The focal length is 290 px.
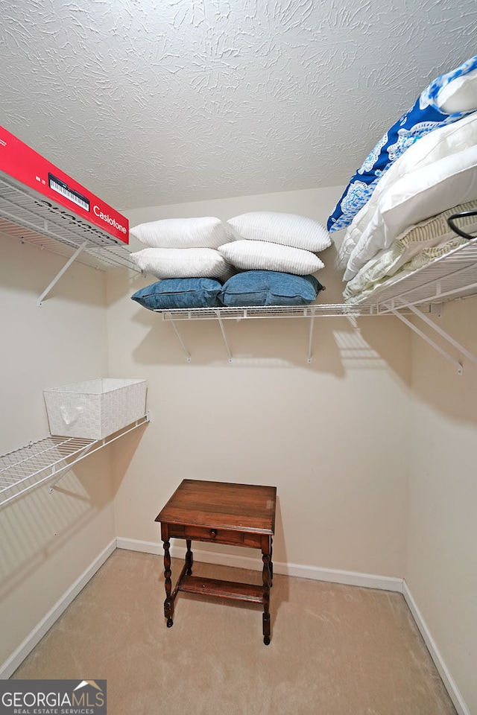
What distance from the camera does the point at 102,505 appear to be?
6.26 feet

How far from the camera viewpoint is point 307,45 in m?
0.86

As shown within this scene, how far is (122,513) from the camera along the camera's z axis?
202 centimetres

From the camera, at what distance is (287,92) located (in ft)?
3.31

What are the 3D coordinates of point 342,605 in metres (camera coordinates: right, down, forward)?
(0.58, 1.38, 1.58)

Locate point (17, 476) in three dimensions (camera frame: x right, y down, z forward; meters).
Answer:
(-0.99, 0.53, 1.28)

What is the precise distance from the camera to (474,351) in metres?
1.09

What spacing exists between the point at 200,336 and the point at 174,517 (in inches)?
40.1

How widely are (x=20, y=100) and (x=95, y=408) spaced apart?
1242 millimetres

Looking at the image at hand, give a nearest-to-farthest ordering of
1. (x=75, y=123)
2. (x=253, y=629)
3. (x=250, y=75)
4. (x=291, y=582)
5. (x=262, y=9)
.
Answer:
(x=262, y=9) → (x=250, y=75) → (x=75, y=123) → (x=253, y=629) → (x=291, y=582)

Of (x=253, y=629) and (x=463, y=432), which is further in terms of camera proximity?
(x=253, y=629)

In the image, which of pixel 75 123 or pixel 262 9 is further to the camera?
pixel 75 123

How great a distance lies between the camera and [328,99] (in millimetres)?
1041

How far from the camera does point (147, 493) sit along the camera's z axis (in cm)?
196

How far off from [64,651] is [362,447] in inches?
70.9

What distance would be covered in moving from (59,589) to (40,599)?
4.8 inches

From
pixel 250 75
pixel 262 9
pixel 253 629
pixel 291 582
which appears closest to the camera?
pixel 262 9

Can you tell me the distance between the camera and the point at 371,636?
56.0 inches

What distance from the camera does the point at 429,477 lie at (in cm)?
140

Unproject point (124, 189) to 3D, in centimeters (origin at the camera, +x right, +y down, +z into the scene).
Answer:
(-64, -95, 161)

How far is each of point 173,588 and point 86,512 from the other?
0.69m

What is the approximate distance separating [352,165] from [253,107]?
0.63 m

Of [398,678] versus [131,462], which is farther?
[131,462]
